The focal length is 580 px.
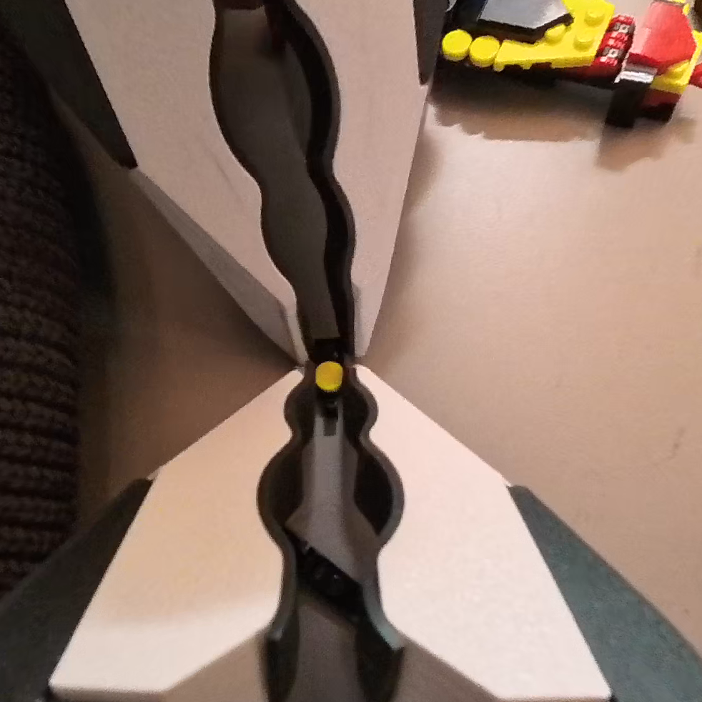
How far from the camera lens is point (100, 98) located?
4.40 inches

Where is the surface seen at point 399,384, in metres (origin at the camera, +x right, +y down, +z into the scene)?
(0.013, 0.011, 0.157)

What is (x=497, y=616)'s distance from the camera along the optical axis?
6.9 cm

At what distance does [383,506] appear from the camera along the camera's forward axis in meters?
0.10

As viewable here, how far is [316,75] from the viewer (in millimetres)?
128

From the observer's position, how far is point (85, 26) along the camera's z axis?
0.11 meters

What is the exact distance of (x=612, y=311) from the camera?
15.6 cm

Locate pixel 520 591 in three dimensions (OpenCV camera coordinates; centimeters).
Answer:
(2.2, 3.2, 7.3)

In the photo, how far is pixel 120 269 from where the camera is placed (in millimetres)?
179

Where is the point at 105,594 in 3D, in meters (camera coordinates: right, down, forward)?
(-0.032, 0.032, 0.070)

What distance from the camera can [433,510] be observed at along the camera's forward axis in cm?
8.7

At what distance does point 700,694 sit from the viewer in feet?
0.20
